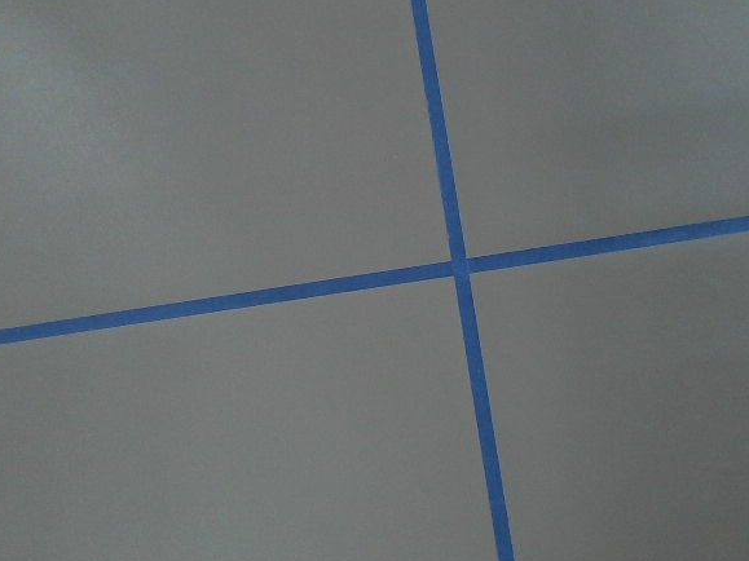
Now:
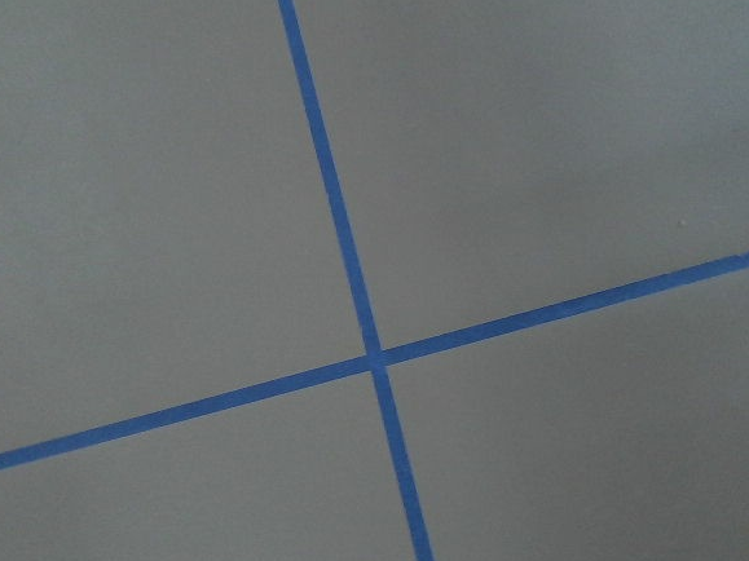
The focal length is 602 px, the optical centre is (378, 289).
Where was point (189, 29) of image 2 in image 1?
out of view
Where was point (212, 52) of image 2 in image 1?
out of view
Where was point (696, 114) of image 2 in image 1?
out of view
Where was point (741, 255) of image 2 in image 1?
out of view
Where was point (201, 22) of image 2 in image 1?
out of view
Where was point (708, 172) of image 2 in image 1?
out of view
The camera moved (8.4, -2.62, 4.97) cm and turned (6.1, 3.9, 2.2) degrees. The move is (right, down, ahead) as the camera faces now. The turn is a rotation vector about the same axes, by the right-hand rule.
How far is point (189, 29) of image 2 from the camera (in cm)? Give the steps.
In image 1: out of view, so can't triangulate
Estimated depth ≈ 37.2 cm
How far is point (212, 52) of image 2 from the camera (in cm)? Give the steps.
In image 1: out of view, so can't triangulate
Estimated depth ≈ 36.9 cm
